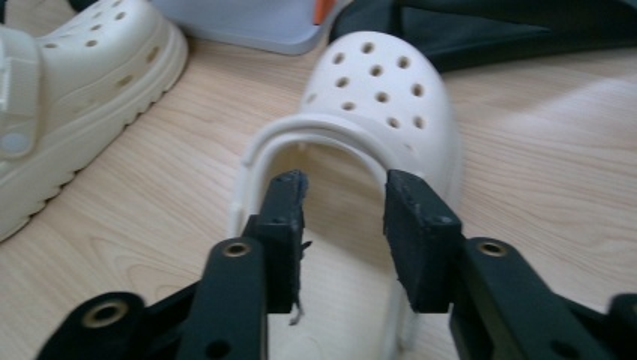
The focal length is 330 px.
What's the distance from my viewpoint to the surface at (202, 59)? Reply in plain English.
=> The distance between the camera and the surface at (202, 59) comes out to 13.0 in.
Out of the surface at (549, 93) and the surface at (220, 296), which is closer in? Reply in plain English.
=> In the comparison between the surface at (549, 93) and the surface at (220, 296), the closer to the camera is the surface at (220, 296).
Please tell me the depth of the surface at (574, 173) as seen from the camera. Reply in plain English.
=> The camera is separated from the surface at (574, 173) by 8.0 in.
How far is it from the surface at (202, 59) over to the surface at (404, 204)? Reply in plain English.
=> The actual distance between the surface at (202, 59) and the surface at (404, 204) is close to 12.2 in.
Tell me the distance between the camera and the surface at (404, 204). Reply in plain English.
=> From the lens, the surface at (404, 204) is about 3.3 in away.
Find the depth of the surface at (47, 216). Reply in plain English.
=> From where the picture was taken, the surface at (47, 216) is about 10.4 in away.
